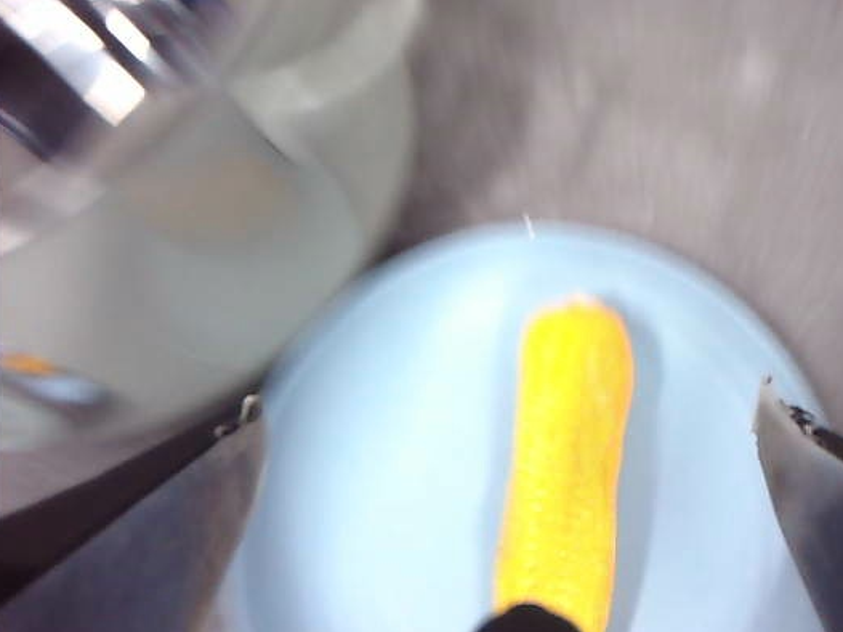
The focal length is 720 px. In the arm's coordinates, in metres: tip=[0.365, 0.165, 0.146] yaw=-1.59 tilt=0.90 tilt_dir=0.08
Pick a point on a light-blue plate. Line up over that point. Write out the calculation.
Light-blue plate: at (363, 568)
Going straight down, the gripper lands at: (554, 527)
Offset right in the image ~ -0.069 m
Offset up in the image ~ -0.006 m
Image right, in the arm's axes = (cos(yaw), sin(yaw)) = (cos(-1.59), sin(-1.59)) = (-0.019, -1.000)
Image up, in the arm's axes = (-sin(yaw), cos(yaw)) = (1.000, -0.019)
Move = offset right * image right + offset up * image up = -0.069 * (-0.019, -1.000) + (-0.006) * (1.000, -0.019) = (-0.005, 0.069) m
New position = tip + move = (0.365, 0.165) + (-0.005, 0.069) = (0.360, 0.234) m
Length of the move = sqrt((-0.005)**2 + 0.069**2) = 0.069 m
Lined up before moving (within 0.02 m)? 0.069 >= 0.02, so no
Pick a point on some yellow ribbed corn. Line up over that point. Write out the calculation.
Yellow ribbed corn: at (558, 536)
Going straight down, the gripper lands at: (554, 527)
Offset right in the image ~ 0.001 m
Offset up in the image ~ -0.002 m
Image right, in the arm's axes = (cos(yaw), sin(yaw)) = (cos(-1.59), sin(-1.59)) = (-0.019, -1.000)
Image up, in the arm's axes = (-sin(yaw), cos(yaw)) = (1.000, -0.019)
Move = offset right * image right + offset up * image up = 0.001 * (-0.019, -1.000) + (-0.002) * (1.000, -0.019) = (-0.002, -0.001) m
New position = tip + move = (0.365, 0.165) + (-0.002, -0.001) = (0.363, 0.164) m
Length of the move = sqrt((-0.002)**2 + (-0.001)**2) = 0.002 m
Lined up before moving (within 0.02 m)? 0.002 < 0.02, so yes
